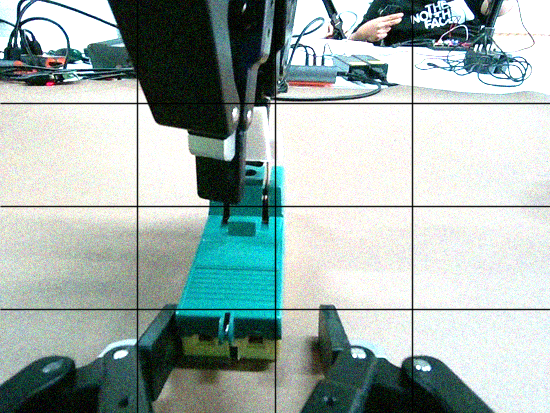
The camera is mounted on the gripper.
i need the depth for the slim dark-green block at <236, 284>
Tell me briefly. About 0.146 m from the camera.
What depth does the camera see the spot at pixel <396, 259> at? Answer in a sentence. That's 0.204 m.
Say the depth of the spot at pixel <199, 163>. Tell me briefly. 0.150 m, roughly.
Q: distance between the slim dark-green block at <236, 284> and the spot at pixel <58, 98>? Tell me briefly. About 0.524 m.
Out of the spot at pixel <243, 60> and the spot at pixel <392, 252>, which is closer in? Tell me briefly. Closer: the spot at pixel <243, 60>
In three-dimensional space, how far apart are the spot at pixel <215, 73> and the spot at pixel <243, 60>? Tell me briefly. Somewhere around 0.025 m.
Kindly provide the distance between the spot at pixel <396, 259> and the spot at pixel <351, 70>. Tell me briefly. ~0.540 m
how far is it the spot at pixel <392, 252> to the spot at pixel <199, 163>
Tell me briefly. Straight line: 0.132 m.
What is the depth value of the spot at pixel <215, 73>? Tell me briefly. Looks like 0.107 m.
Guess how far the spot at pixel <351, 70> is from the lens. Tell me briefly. 0.646 m, roughly.
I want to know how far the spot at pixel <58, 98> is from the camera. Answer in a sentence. It's 0.507 m away.
